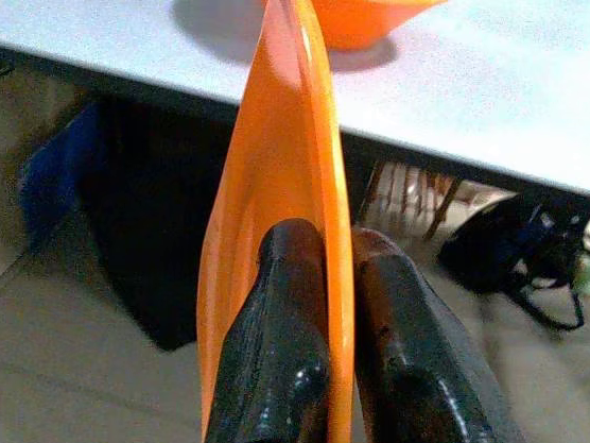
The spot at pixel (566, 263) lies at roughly 921mm from the camera.
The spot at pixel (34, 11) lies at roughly 342mm from the camera.
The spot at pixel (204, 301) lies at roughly 234mm from the camera.
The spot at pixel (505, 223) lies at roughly 971mm from the camera.
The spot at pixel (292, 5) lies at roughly 101mm from the camera.
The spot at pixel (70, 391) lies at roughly 815mm from the camera.
